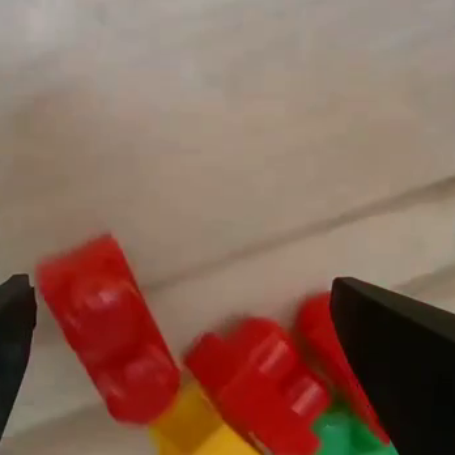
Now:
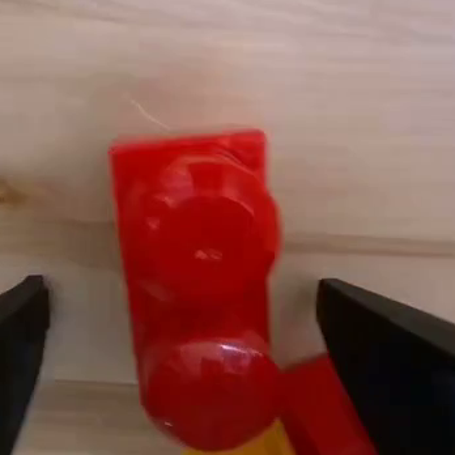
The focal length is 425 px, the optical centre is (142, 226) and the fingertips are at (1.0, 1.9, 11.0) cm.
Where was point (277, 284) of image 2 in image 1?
[158, 307]
